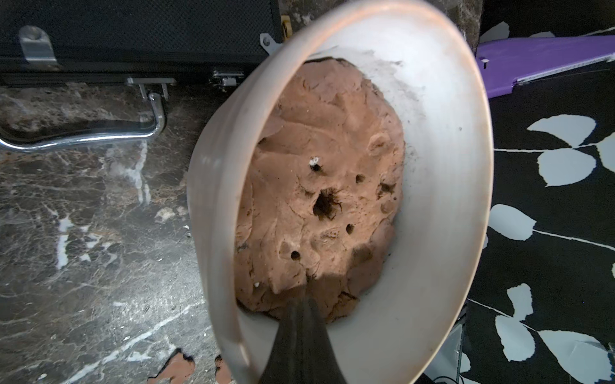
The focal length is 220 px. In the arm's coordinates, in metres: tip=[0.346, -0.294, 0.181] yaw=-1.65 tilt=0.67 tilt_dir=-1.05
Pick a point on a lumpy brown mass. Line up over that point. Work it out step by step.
Lumpy brown mass: at (336, 216)
Where the gripper would land: (270, 274)
Gap right in the picture ≈ 0.042 m
Gap up in the picture ≈ 0.027 m
Picture right, in the arm's axes = (cos(yaw), sin(yaw)) = (cos(-1.65), sin(-1.65)) = (-0.079, -0.997)
Picture up, in the arm's axes = (-sin(yaw), cos(yaw)) = (0.997, -0.079)
Move = gap right × picture right + gap up × picture up = 0.042 × (-0.079, -0.997) + 0.027 × (0.997, -0.079) = (0.024, -0.044) m
Target = tip + move = (0.346, -0.294) + (0.024, -0.044) = (0.370, -0.338) m
Distance to move = √(0.024² + (-0.044)²) = 0.050 m
Lined up before moving (within 0.02 m)? 0.050 ≥ 0.02, so no
